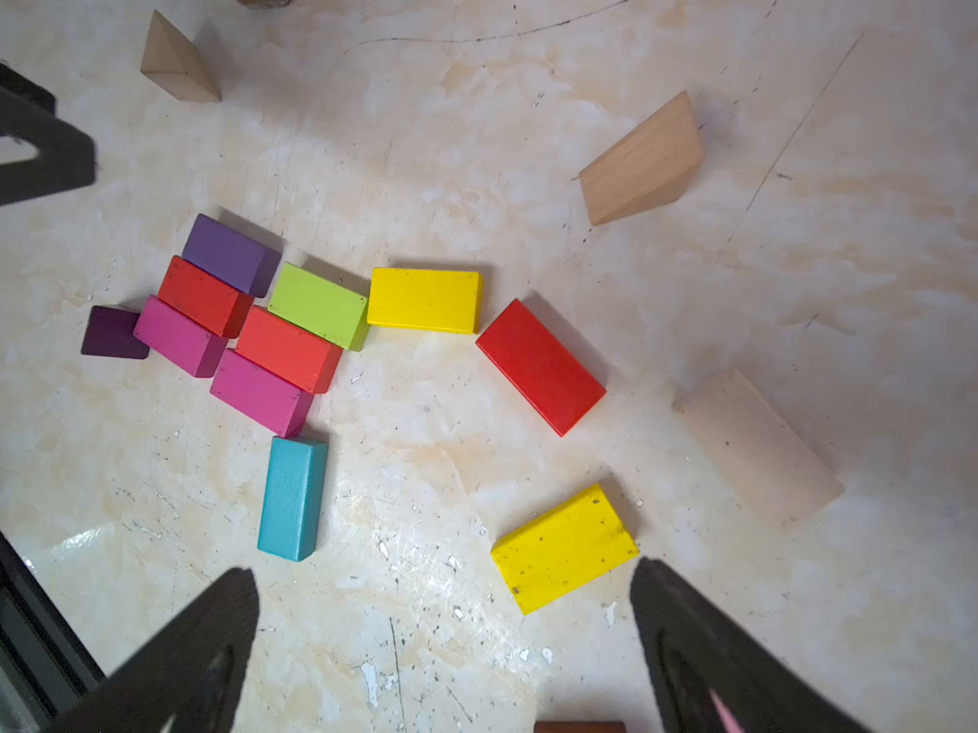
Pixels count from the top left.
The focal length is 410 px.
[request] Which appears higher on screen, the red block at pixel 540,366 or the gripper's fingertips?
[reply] the red block at pixel 540,366
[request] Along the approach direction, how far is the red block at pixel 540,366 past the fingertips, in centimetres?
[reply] 11.5
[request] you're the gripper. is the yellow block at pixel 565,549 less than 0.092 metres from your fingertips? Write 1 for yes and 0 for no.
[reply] 0
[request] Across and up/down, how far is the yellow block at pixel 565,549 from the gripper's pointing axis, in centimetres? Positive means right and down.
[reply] 5.6, 7.4
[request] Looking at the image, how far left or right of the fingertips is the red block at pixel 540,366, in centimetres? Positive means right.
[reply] 4.6
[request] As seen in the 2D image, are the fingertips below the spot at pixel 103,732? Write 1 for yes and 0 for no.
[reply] 0
